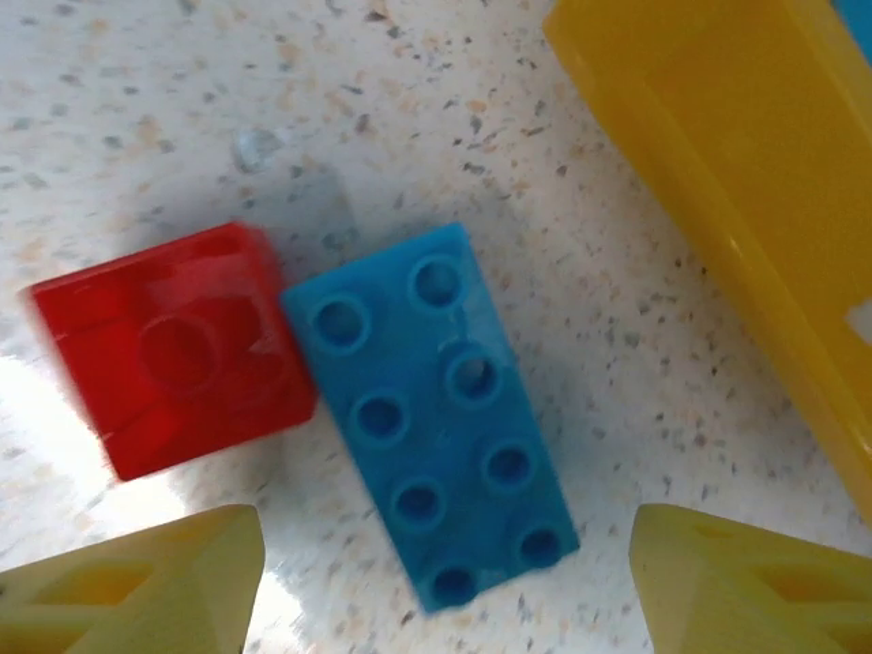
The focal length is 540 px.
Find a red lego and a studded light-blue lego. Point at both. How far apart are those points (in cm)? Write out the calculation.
Red lego: at (170, 348), depth ~ 7.9 cm
Studded light-blue lego: at (429, 429), depth ~ 8.9 cm
Gap in the image plane ~ 4.1 cm
Depth gap = 8.9 - 7.9 = 1.0 cm
Straight-line distance = sqrt(gap in the image plane**2 + depth gap**2) = sqrt(4.1**2 + 1.0**2) = 4.2 cm
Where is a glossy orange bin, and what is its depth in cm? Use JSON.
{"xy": [736, 164], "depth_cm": 7.2}
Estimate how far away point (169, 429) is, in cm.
8.3
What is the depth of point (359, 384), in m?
0.086
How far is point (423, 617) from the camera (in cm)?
11.6
